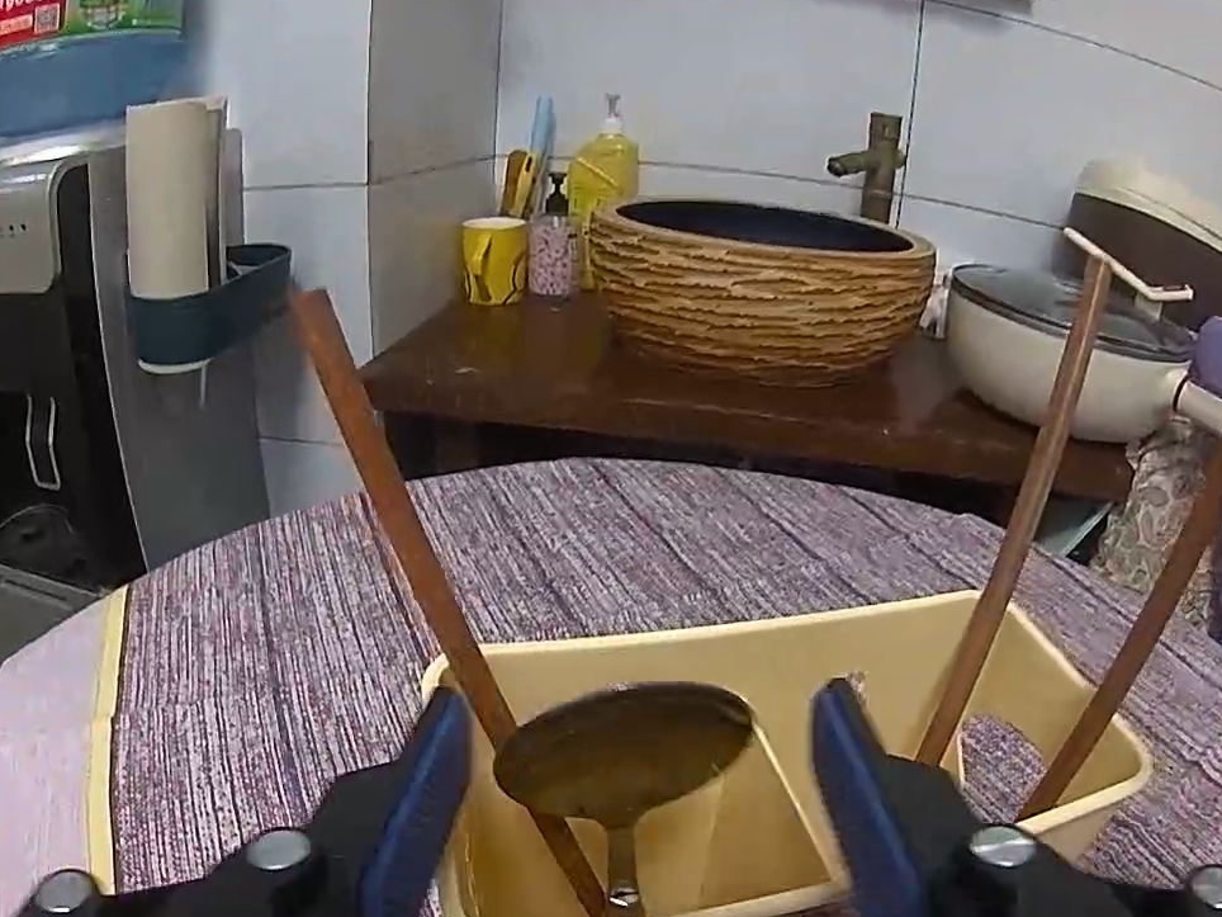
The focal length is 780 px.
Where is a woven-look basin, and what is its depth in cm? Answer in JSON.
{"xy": [758, 287], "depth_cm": 67.0}
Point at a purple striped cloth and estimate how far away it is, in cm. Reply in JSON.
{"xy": [638, 535], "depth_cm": 48.7}
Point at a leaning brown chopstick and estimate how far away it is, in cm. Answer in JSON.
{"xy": [394, 524], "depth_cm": 13.6}
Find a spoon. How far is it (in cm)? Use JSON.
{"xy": [625, 755], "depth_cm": 14.3}
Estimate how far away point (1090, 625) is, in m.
0.43
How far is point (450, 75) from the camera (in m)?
0.83
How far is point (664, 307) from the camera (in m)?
0.72
